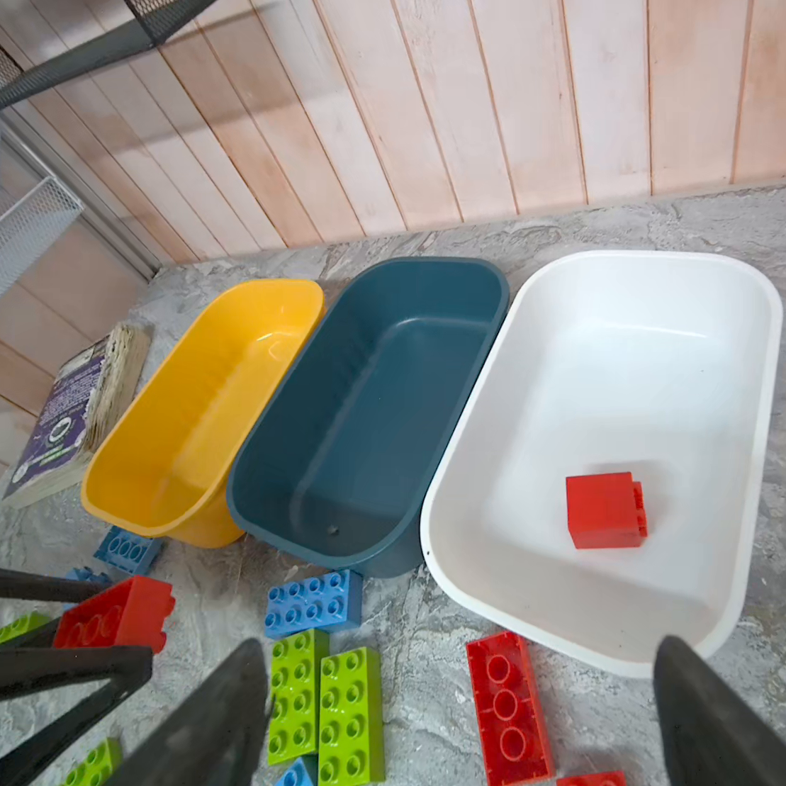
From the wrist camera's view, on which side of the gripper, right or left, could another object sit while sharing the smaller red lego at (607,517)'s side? Right.
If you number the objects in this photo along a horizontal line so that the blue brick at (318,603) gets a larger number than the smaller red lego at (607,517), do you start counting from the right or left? Right.
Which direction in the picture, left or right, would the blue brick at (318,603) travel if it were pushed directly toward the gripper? Right.
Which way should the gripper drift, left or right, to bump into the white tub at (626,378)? Right.
